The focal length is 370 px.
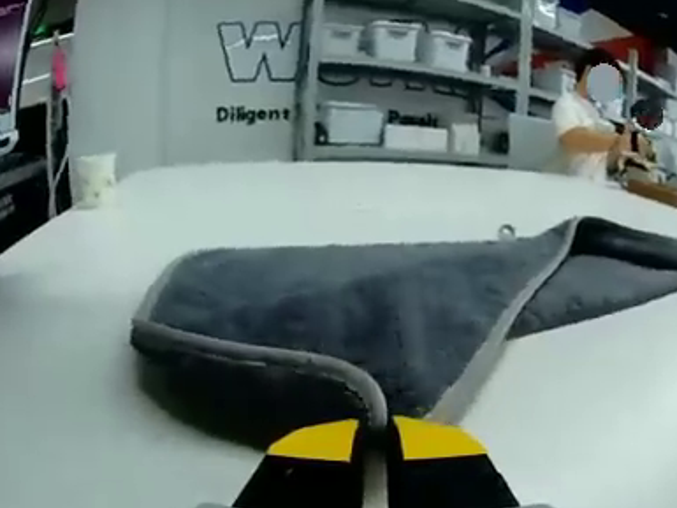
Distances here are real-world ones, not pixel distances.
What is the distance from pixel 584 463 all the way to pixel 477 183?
0.797 meters

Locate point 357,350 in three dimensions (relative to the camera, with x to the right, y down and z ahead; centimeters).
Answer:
(0.9, 5.0, 18.7)

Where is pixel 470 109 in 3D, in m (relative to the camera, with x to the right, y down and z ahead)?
(1.118, -1.255, 2.913)

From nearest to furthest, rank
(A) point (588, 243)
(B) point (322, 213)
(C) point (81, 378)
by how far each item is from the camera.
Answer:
(C) point (81, 378) → (A) point (588, 243) → (B) point (322, 213)

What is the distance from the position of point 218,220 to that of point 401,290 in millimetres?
297

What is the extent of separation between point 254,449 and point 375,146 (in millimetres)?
2410

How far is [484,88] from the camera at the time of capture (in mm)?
2786

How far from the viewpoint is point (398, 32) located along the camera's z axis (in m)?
1.939

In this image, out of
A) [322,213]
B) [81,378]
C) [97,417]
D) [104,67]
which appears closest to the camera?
[97,417]

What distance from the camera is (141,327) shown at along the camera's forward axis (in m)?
0.173

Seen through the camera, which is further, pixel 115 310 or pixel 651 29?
pixel 651 29

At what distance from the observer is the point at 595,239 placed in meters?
0.347

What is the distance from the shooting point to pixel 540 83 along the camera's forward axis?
254.5cm

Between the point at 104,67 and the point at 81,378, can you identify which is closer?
the point at 81,378

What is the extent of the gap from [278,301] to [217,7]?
2727 millimetres

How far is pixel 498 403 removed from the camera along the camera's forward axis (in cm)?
16.4

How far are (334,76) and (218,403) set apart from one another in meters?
2.756

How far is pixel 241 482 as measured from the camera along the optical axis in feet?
0.395

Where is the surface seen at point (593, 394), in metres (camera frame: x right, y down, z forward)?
(0.139, 0.079, 0.160)

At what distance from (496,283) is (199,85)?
103.07 inches

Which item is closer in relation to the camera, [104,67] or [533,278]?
[533,278]

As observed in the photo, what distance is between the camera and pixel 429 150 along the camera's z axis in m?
2.469

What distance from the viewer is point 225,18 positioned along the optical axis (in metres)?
2.186
